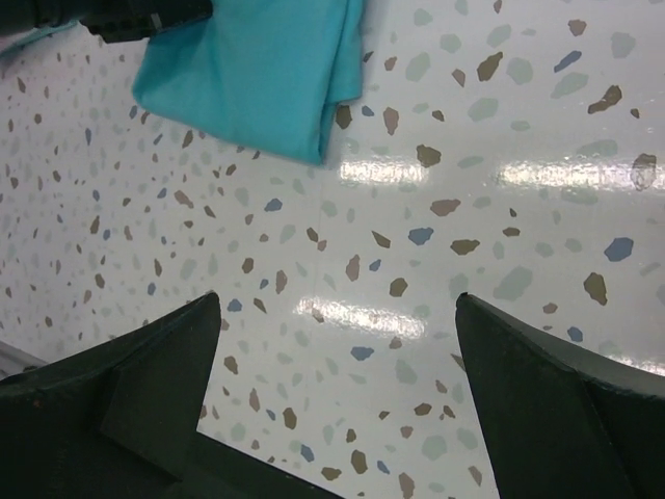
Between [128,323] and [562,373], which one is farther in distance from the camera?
[128,323]

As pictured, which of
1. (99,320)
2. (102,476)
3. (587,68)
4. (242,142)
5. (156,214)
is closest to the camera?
(102,476)

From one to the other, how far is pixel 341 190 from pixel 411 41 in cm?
12.0

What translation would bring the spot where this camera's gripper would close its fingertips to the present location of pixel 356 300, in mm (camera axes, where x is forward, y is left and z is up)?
(173, -14, -17)

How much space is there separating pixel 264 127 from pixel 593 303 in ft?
0.868

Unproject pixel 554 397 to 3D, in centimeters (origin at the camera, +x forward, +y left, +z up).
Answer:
(8.1, -4.2, -2.8)

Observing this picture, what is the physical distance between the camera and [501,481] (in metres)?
0.108

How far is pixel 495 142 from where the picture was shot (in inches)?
10.58

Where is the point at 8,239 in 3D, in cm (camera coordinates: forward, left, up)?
(59.6, 49.0, 2.4)

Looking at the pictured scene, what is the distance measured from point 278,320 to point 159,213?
185mm

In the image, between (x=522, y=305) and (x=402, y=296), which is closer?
(x=522, y=305)

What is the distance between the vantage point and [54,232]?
0.534 meters

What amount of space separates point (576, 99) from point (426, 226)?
120 millimetres

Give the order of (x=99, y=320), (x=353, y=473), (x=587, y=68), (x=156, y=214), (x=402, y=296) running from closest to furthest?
(x=587, y=68), (x=402, y=296), (x=353, y=473), (x=156, y=214), (x=99, y=320)

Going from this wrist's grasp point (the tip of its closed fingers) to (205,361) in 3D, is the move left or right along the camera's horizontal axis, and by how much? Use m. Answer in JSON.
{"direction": "left", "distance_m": 0.043}

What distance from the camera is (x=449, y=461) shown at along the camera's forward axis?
11.41 inches

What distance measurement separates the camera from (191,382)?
12.0 centimetres

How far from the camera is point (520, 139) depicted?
0.857 feet

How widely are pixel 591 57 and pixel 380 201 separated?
0.518 ft

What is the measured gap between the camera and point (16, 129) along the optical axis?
576 millimetres

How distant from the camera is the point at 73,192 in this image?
50.9 cm

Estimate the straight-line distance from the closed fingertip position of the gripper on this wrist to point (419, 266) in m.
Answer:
0.159

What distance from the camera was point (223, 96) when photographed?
351 mm

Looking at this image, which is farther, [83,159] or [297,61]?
[83,159]

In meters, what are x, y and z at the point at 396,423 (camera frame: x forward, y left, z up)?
(0.309, -0.042, -0.127)

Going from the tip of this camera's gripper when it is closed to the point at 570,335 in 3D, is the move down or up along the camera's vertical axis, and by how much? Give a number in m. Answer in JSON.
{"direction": "down", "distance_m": 0.031}

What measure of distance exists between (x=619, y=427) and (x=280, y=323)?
0.314 m
